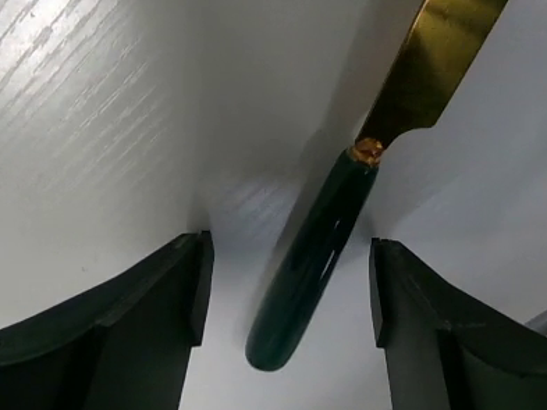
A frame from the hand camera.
Tell me the distance from the viewpoint to the point at [173, 238].
Estimated at 15.0 cm.

Would you say the point at [340, 378] sits under 40 cm away from the camera? Yes or no?
Yes.

how far away is the point at [453, 266] from the camera in this shot
Estimated at 16.0 cm.

